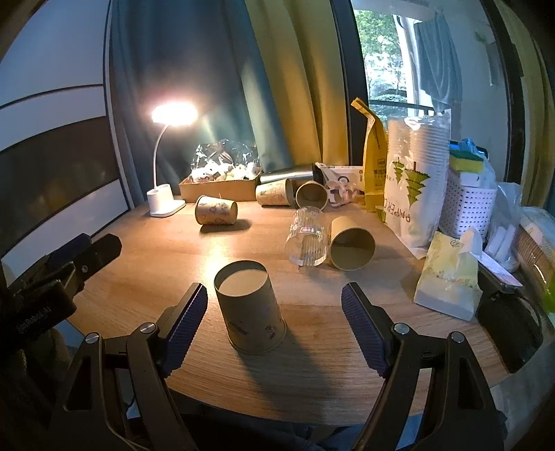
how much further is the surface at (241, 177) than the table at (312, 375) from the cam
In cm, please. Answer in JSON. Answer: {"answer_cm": 43.7}
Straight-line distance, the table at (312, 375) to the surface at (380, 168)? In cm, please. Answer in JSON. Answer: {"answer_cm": 42.3}
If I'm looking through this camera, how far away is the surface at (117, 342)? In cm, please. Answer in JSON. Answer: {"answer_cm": 6.2}
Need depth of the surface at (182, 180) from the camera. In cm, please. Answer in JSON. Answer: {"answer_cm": 71.1}
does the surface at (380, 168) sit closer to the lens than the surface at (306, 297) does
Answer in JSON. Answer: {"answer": false}
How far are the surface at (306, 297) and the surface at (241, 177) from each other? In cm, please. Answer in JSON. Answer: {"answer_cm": 43.7}
